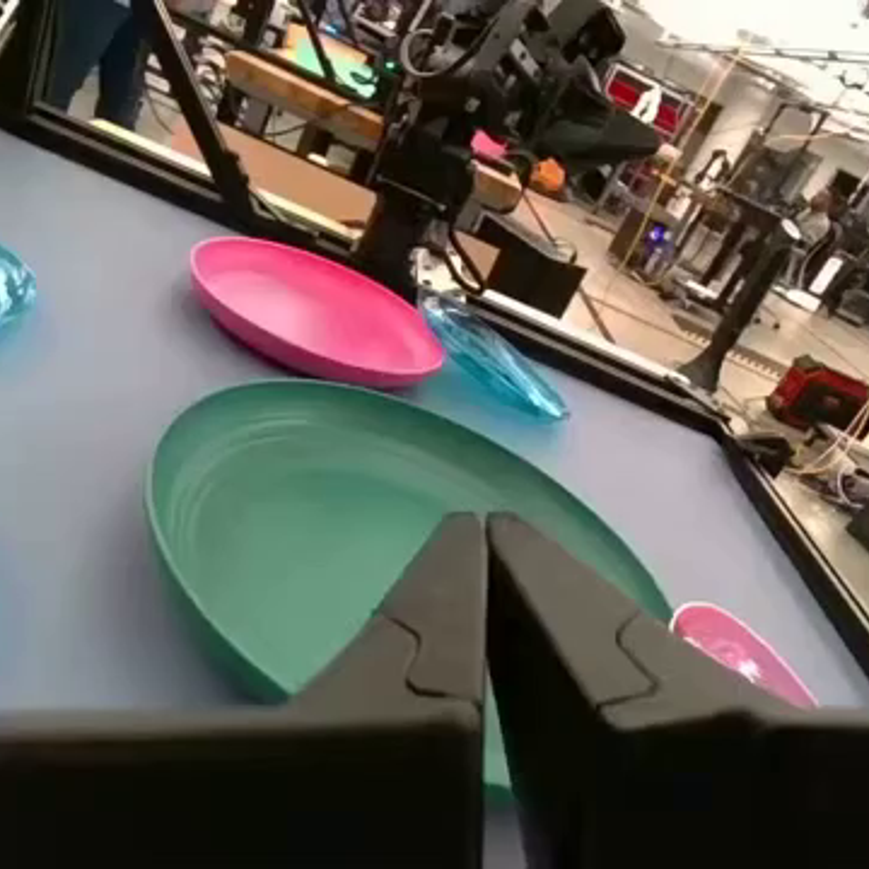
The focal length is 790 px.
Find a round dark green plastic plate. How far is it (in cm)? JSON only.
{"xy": [310, 471], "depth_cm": 40.4}
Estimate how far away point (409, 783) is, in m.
0.035
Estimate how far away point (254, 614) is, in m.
0.306
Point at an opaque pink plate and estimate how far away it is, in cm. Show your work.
Position in the image: (302, 310)
Opposite edges: (191, 266), (440, 366)
Apparent span = sqrt((440 - 191)^2 + (366 - 266)^2) = 268 px
Physical span ≈ 19.3 cm
Distance from the camera = focal length * physical span / apparent span = 790 * 19.3 / 268 = 56.9 cm
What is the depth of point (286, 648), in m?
0.299
